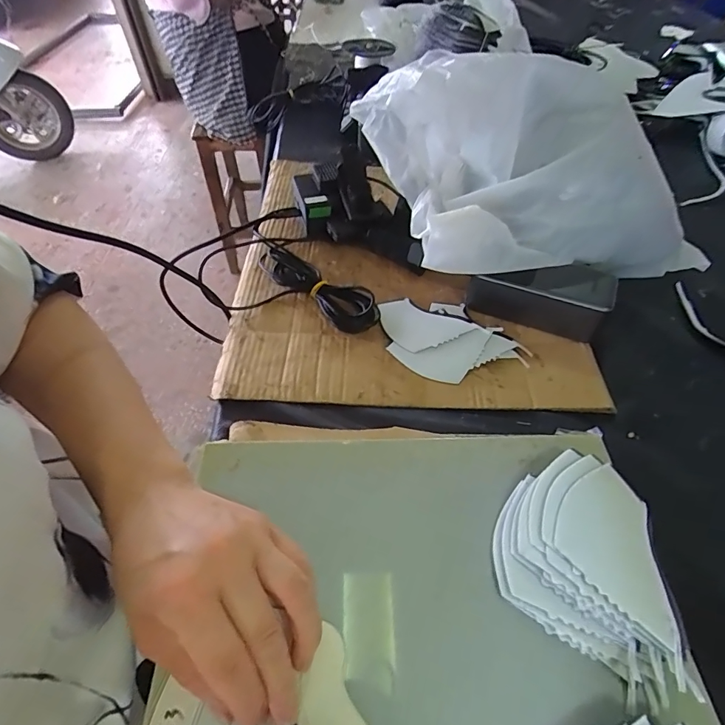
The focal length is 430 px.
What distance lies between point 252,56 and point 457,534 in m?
1.277

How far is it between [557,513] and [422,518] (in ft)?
0.267

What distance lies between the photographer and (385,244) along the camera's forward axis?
502mm

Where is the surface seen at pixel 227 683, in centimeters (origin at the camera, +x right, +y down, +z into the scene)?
(-5.9, 13.9, 19.2)

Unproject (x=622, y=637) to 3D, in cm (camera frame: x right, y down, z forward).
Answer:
(13.8, 14.5, 23.2)

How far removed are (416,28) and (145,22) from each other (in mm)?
2169

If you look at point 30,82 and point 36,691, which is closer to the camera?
point 36,691

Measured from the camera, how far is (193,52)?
104.2cm

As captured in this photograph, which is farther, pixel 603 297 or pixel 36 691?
pixel 603 297

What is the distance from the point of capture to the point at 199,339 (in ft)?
4.306

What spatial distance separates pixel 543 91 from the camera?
0.424 meters

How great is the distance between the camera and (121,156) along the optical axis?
81.53 inches

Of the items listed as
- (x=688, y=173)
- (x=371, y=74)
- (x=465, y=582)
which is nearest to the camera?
(x=465, y=582)

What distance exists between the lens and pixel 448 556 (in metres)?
0.270

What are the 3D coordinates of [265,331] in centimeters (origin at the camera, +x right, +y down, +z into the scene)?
(-9.7, -3.2, 43.5)

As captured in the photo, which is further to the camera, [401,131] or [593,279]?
[401,131]

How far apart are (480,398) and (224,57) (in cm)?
107.1

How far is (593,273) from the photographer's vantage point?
0.425m

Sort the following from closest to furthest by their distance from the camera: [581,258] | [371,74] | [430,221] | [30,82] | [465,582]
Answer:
1. [465,582]
2. [430,221]
3. [581,258]
4. [371,74]
5. [30,82]

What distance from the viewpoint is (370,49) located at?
739 mm

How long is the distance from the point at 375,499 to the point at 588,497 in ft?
0.435

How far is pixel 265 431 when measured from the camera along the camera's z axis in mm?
343

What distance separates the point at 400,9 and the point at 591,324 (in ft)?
2.659
